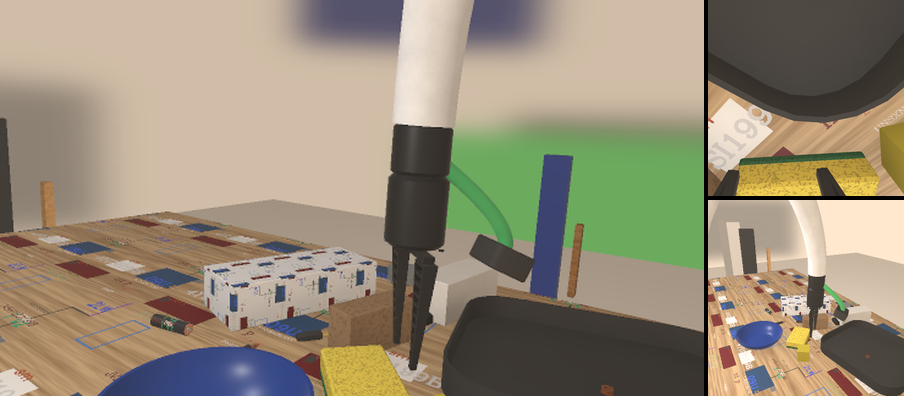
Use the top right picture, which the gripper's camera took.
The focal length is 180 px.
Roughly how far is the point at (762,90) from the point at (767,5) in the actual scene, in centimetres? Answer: approximately 4.4 centimetres
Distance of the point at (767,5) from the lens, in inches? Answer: approximately 3.6 inches
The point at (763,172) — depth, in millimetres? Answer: approximately 118 millimetres
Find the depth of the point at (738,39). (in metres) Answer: approximately 0.094 metres
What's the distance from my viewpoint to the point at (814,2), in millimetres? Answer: approximately 94 millimetres
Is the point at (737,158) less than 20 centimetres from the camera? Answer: yes
